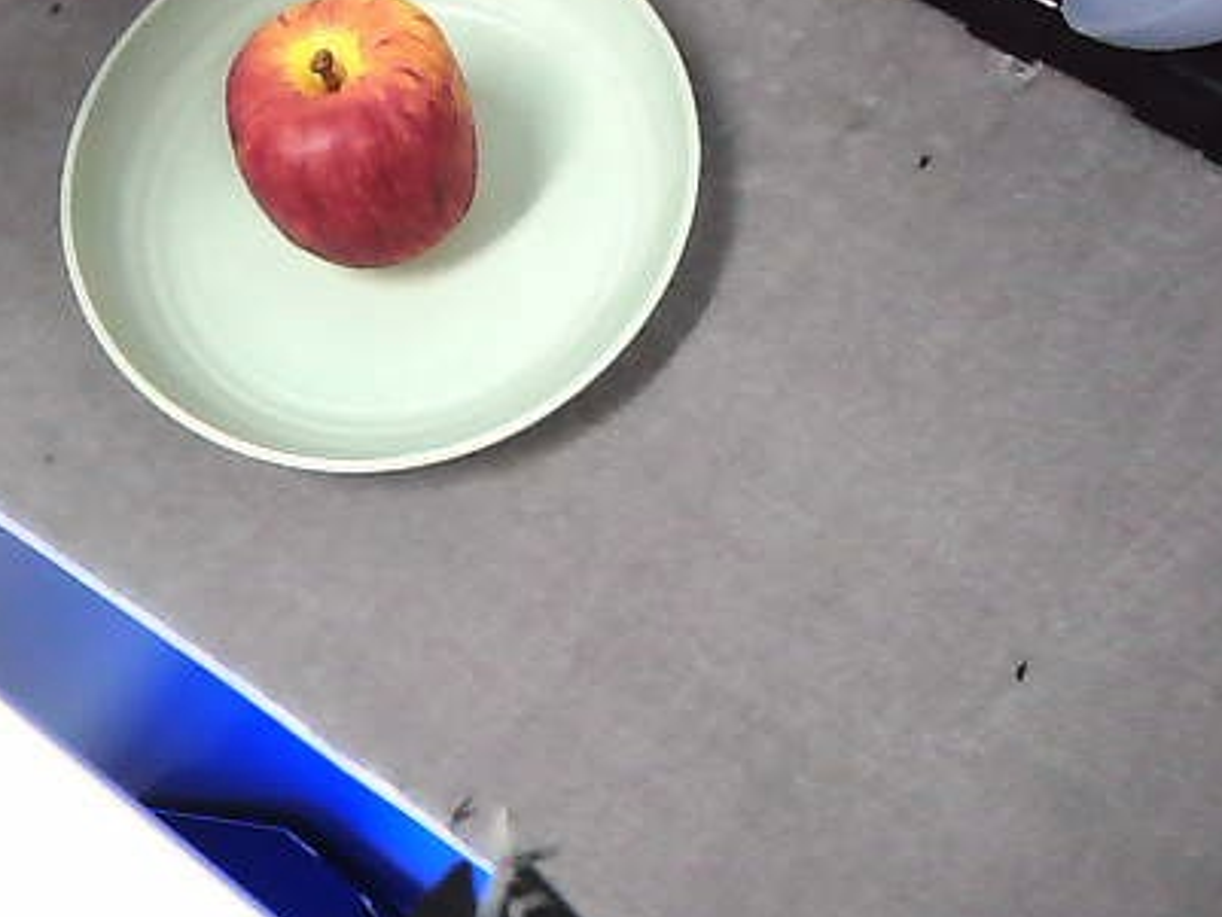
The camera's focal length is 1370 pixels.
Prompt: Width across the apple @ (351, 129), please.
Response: 2.7in

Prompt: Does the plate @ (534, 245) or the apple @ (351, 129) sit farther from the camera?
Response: I'd go with the plate.

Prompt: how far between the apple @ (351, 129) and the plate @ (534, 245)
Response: The distance is about 3.1in.

